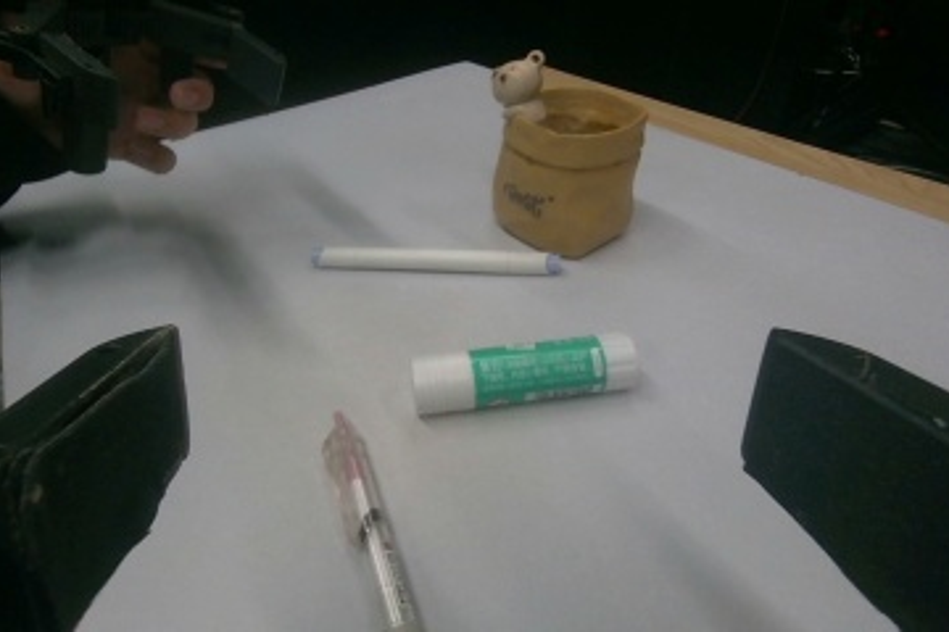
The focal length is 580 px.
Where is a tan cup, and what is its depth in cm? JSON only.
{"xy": [562, 201], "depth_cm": 31.6}
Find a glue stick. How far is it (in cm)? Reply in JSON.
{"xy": [552, 369], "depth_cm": 24.0}
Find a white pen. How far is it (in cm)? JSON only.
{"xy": [423, 259], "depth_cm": 33.5}
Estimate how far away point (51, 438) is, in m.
0.056
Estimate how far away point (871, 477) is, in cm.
6.7
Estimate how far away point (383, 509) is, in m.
0.217
